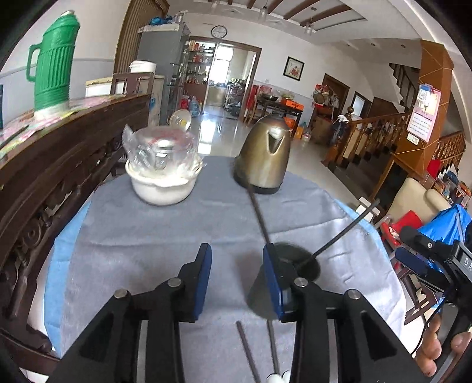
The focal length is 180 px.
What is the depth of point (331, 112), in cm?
406.9
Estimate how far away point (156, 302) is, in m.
0.062
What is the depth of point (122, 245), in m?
0.277
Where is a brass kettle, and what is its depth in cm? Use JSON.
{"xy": [262, 159], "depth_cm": 46.5}
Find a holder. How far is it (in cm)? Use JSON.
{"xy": [296, 259], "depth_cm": 24.1}
